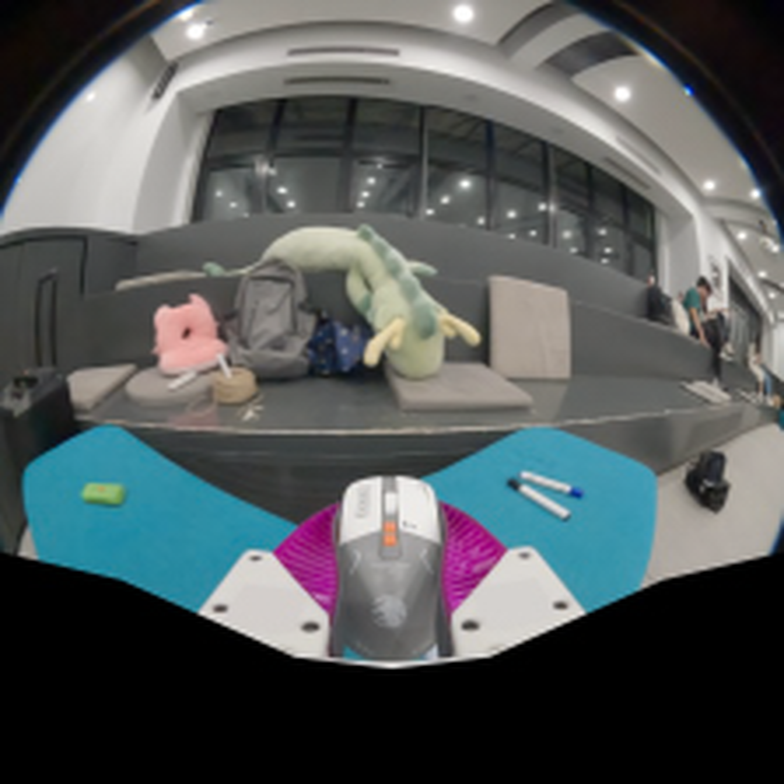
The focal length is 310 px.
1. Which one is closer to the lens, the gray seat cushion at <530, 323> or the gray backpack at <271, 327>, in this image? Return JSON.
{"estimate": "gray backpack"}
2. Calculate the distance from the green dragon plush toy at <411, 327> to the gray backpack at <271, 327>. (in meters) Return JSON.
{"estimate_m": 0.491}
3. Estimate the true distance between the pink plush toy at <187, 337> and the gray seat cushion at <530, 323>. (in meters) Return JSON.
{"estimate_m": 1.490}
